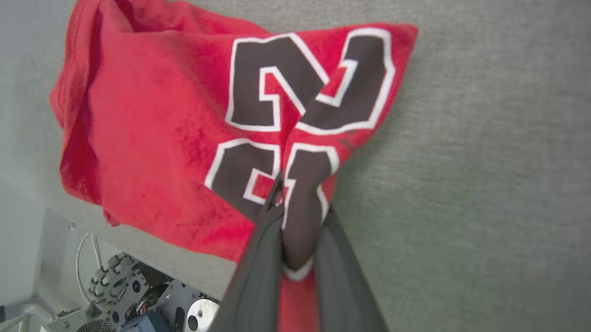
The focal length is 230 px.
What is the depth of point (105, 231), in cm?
21.1
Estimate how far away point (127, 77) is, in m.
0.136
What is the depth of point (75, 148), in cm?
16.7
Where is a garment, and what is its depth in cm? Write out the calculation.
Position in the image: (153, 138)
Edges: (214, 255), (238, 18)
Size in the image = sqrt((238 - 214)^2 + (255 - 18)^2) = 238 px
True size ≈ 14.3 cm
Distance from the camera = focal length * true size / size in the image = 230 * 14.3 / 238 = 13.8 cm
